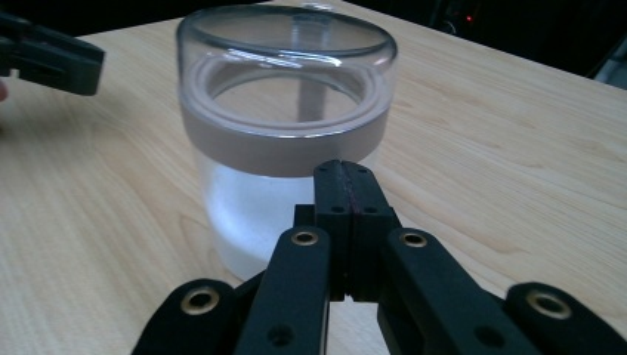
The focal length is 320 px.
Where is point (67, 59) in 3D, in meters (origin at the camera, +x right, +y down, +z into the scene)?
(-0.150, -0.072, 0.195)

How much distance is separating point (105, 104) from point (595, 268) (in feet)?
1.183

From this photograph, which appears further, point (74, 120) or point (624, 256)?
point (74, 120)

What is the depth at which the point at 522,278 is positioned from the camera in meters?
0.170

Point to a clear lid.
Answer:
[286,51]

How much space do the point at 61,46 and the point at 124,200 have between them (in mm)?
109

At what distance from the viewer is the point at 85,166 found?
0.210 metres

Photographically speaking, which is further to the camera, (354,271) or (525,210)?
(525,210)

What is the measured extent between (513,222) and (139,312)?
0.213 meters

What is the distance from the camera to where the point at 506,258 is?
17.9cm

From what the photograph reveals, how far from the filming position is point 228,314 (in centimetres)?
5.5

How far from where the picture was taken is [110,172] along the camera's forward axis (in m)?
0.208

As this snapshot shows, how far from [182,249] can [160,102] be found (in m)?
0.159

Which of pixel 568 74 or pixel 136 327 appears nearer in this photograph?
pixel 136 327

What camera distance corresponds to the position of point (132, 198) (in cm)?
19.2

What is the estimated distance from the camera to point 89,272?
0.155 m

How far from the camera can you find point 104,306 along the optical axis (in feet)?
0.470

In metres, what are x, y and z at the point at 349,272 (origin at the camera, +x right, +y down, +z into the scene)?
(0.009, 0.025, 0.082)
